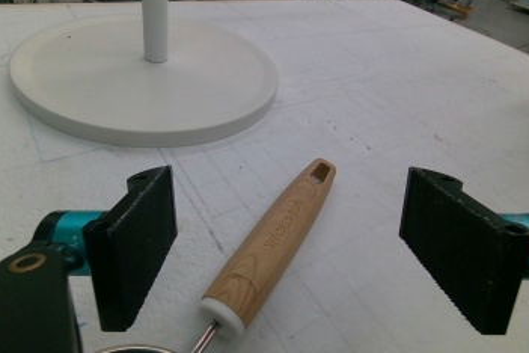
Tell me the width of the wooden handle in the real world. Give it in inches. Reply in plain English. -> The estimated width of the wooden handle is 0.9 inches.
